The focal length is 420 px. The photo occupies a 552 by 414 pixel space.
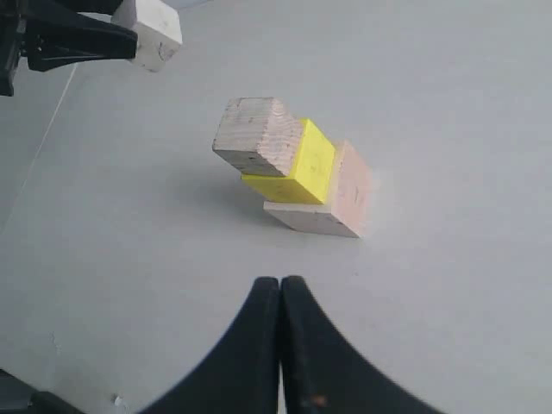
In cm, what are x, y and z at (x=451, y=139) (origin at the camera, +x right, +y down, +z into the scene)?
(18.5, -5.3, 44.9)

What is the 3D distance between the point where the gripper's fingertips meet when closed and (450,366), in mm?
317

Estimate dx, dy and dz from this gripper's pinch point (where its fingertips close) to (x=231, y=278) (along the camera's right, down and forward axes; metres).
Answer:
(-0.055, 0.075, 0.405)

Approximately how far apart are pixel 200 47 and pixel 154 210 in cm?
30.3

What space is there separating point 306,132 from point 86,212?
511mm

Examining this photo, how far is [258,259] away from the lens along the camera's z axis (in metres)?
0.515

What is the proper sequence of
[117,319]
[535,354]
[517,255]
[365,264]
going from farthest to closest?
[117,319], [365,264], [517,255], [535,354]

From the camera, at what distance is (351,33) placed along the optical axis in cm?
57.9

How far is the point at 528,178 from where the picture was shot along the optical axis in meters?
0.397

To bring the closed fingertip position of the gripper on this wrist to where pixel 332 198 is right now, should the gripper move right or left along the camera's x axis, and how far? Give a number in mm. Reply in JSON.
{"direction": "right", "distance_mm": 53}

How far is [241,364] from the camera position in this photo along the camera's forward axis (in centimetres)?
7.4

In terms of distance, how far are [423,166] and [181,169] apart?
359 millimetres

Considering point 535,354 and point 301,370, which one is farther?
point 535,354

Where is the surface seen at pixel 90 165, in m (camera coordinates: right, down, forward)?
(-0.335, -0.045, 0.780)

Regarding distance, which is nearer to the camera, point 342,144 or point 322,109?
point 342,144

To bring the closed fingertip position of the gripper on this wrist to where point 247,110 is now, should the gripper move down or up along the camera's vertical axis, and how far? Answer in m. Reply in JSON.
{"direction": "up", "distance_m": 0.098}

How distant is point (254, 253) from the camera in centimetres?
52.1

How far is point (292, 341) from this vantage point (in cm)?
8.5

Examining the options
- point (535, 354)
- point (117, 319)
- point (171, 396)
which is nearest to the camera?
point (171, 396)

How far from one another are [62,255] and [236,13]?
1.654 feet

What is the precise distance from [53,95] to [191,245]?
0.618m

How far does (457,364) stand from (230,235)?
295mm

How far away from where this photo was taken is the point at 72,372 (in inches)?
23.72

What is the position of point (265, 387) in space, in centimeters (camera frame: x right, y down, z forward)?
(-0.2, 3.1, 6.7)

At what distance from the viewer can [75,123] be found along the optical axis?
34.13 inches

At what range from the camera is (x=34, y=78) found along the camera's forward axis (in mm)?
1054

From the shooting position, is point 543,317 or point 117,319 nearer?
point 543,317
